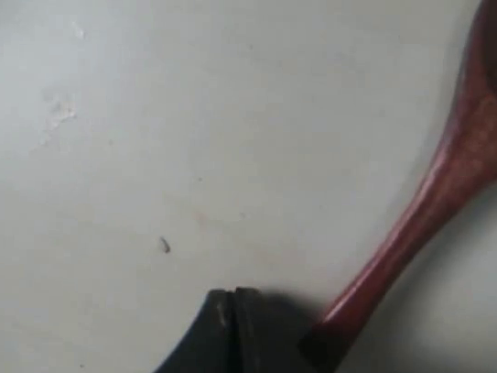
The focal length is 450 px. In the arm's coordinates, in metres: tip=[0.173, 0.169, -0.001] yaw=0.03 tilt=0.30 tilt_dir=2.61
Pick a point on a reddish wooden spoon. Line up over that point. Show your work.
Reddish wooden spoon: at (486, 141)
Spot straight below the gripper: (243, 308)
Gap right in the picture ≈ 0.056 m
Gap up in the picture ≈ 0.049 m
Picture right, in the arm's axes = (cos(yaw), sin(yaw)) = (cos(0.03), sin(0.03)) = (1.000, 0.030)
Picture up, in the arm's axes = (-sin(yaw), cos(yaw)) = (-0.030, 1.000)
Move = gap right × picture right + gap up × picture up = 0.056 × (1.000, 0.030) + 0.049 × (-0.030, 1.000) = (0.055, 0.051) m
New position = tip + move = (0.173, 0.169) + (0.055, 0.051) = (0.228, 0.220) m
Distance to move = √(0.055² + 0.051²) = 0.075 m
Already lined up (within 0.02 m)? 0.075 ≥ 0.02, so no
